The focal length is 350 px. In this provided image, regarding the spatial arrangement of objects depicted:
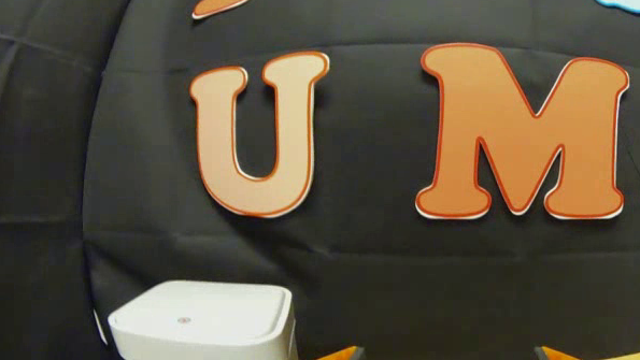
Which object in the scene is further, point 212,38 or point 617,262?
point 212,38

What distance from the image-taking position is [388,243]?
1.560ft

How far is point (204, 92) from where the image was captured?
56.6 cm

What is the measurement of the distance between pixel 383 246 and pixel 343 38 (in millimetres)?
362

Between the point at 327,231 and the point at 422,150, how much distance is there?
0.19 metres

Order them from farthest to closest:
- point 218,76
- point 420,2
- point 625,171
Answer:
1. point 218,76
2. point 420,2
3. point 625,171

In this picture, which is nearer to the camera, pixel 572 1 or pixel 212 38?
pixel 572 1

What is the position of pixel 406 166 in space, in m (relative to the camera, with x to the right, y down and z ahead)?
(0.117, -0.022, 0.459)

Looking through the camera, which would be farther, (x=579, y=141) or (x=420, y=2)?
(x=420, y=2)

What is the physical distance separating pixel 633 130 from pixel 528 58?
0.20 meters

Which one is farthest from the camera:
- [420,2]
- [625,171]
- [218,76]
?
[218,76]

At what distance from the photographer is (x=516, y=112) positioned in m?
0.40

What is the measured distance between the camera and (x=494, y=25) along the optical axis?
16.07 inches

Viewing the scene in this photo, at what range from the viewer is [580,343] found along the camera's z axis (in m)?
0.39

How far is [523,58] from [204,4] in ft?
1.96

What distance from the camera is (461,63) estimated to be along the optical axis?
41.9 centimetres

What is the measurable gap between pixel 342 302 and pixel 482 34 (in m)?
0.51

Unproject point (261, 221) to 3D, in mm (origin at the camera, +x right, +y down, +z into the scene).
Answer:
(-95, 73, 545)

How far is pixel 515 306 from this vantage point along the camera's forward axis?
419 millimetres

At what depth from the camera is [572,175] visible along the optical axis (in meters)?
0.37

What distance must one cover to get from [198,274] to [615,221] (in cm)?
69.2

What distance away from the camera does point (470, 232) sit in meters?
0.43

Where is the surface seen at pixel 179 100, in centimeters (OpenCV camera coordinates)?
(-27.2, -16.1, 59.1)
